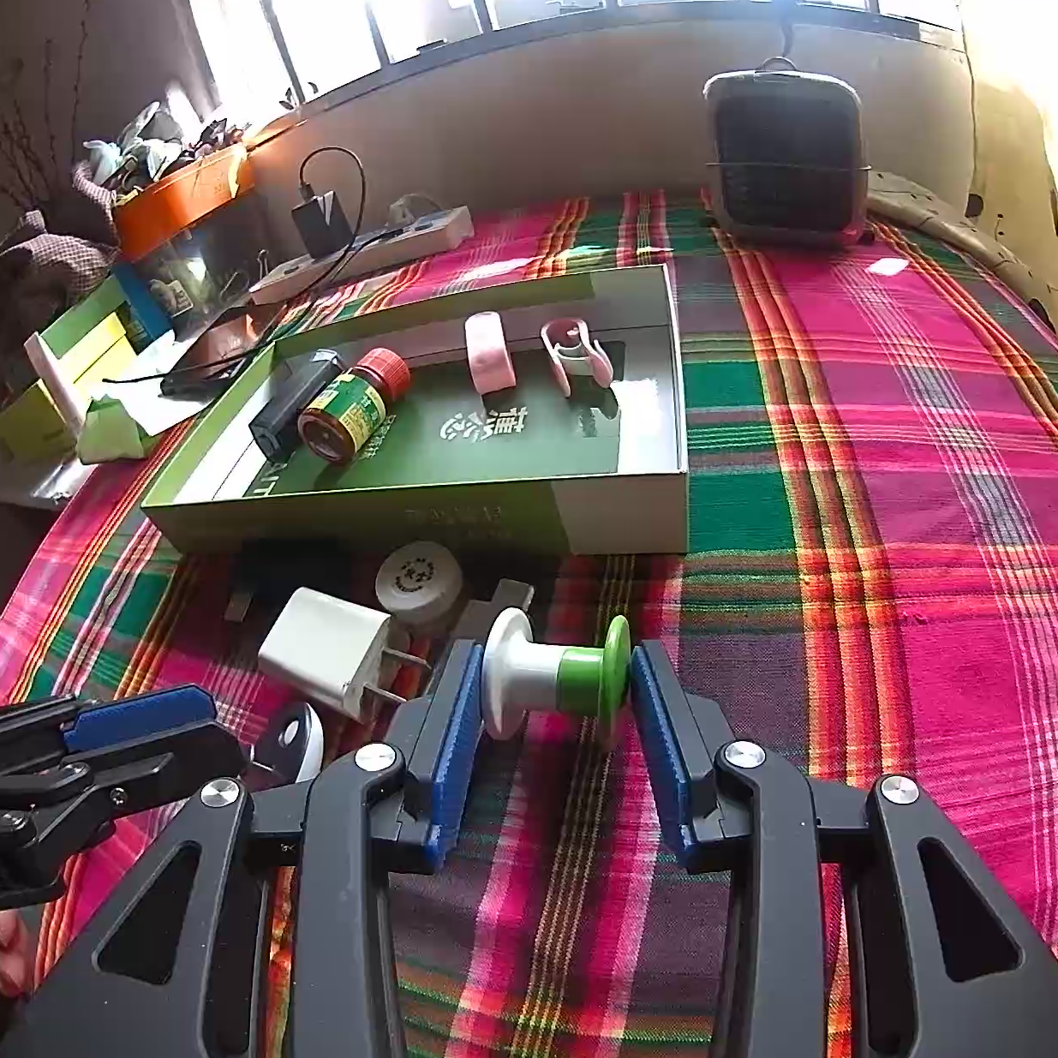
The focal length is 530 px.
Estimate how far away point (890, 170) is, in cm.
37.4
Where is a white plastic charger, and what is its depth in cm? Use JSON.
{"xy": [330, 652], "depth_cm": 14.2}
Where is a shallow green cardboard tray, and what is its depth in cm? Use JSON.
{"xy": [420, 515], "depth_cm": 16.4}
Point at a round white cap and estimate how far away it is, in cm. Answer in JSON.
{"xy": [420, 582], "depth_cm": 15.5}
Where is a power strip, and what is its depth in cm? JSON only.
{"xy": [377, 245], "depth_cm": 44.0}
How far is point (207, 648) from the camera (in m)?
0.178
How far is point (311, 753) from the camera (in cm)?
12.0
